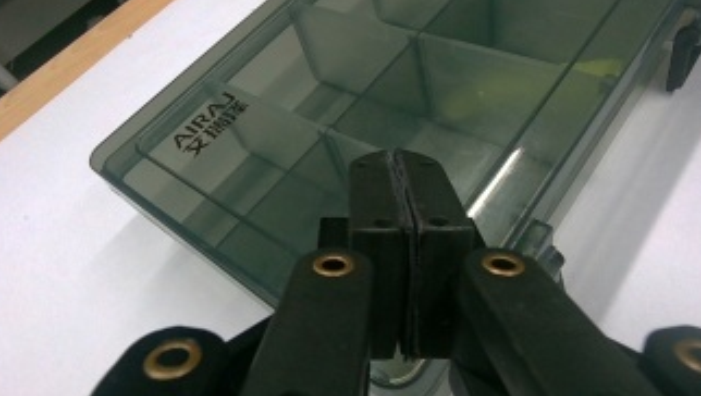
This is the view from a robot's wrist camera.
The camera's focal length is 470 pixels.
> So how far away from us is the point at (286, 157) in this picture in cm? Leave out the unit.
14.3
> So how far away from us is the point at (266, 77) in this picture in cm? Leave out the unit.
19.9
> So how far away from us is the point at (83, 48) in this picture in cm? Leave out the unit.
36.2
> So how far away from us is the point at (580, 92) in this picture in cm? Leave out the unit.
11.9
> So how far away from us is the point at (127, 220) in this picture in cm? Leave out the unit.
20.5
> So how far away from us is the point at (57, 168) in this picture in cm? Leave out the unit.
24.2
